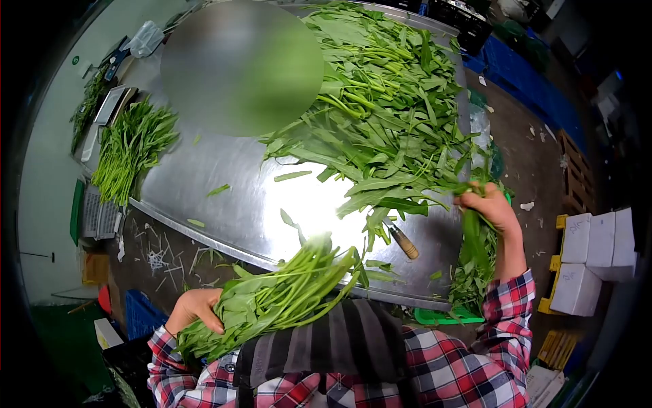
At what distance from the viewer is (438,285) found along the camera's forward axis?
0.449m

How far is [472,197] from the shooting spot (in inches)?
10.34

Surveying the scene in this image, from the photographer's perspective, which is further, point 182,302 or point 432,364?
point 182,302

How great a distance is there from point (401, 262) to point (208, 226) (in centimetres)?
50.7

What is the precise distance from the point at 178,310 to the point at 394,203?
49.8cm

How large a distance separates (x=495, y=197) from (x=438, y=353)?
0.777ft

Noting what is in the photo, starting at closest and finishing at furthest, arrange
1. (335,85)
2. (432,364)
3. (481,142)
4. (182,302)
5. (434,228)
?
(432,364) < (182,302) < (335,85) < (434,228) < (481,142)

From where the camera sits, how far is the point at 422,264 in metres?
0.460

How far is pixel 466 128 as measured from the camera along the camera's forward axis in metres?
0.511

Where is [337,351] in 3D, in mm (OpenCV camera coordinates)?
(7, 156, 183)

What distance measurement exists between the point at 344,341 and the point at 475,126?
1.088 metres

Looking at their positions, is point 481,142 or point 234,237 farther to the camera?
point 481,142

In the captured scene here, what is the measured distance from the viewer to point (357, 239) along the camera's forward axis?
47.9 cm

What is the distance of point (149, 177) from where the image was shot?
53.1cm

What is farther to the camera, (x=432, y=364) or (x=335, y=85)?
(x=335, y=85)

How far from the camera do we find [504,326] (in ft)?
0.633

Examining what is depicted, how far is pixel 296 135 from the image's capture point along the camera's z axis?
518 mm

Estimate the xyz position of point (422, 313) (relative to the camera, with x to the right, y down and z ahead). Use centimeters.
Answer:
(33.7, 39.6, 63.4)

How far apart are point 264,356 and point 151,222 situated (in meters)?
1.814

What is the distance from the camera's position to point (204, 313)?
0.229 meters

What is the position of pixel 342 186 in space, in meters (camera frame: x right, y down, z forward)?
(0.030, -0.042, 0.502)

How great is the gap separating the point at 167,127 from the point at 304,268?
2.263ft

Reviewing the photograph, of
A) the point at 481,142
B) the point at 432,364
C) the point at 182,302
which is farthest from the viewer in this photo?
the point at 481,142
